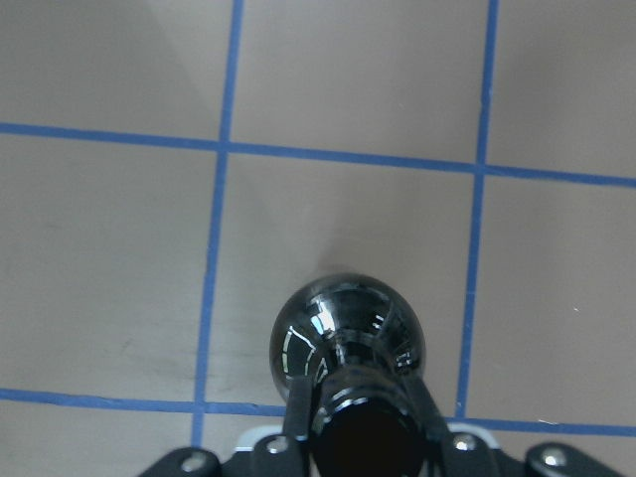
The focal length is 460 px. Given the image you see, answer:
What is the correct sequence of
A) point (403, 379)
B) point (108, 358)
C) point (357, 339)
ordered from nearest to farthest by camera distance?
point (403, 379) → point (357, 339) → point (108, 358)

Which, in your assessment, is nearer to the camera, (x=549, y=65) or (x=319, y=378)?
(x=319, y=378)

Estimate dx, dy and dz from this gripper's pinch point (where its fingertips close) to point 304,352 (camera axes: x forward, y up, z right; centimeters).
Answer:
(3.5, 1.0, -1.9)

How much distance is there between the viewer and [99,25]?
42.2cm

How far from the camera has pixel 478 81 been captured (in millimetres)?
438

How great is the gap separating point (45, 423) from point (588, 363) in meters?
0.51

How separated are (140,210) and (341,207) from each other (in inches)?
7.25

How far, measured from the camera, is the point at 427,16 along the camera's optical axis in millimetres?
437

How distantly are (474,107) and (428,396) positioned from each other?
0.36 meters

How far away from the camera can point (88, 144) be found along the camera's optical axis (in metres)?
0.42

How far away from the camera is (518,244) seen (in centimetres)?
43.5

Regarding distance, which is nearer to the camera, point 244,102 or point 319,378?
point 319,378

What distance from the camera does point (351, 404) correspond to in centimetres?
12.0

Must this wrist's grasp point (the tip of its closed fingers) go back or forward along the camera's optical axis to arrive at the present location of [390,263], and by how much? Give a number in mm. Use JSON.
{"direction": "forward", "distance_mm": 269}

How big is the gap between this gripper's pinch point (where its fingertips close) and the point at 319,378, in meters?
0.02

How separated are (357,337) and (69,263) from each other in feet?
1.12

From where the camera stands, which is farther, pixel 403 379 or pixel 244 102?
pixel 244 102

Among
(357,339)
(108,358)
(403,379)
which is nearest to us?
(403,379)

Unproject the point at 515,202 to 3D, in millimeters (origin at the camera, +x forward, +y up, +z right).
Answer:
(436, 34, 183)

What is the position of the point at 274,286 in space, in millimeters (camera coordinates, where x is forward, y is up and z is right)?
(425, -45, -44)

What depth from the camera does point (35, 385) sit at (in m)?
0.41

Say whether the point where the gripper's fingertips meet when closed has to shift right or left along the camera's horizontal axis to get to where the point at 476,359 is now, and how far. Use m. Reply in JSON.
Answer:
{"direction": "right", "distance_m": 0.133}

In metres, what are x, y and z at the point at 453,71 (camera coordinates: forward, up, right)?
(0.437, 0.159, 0.125)

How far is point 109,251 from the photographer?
41.9 centimetres

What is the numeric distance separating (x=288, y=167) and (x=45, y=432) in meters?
0.33

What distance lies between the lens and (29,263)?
0.41m

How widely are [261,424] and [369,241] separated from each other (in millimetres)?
195
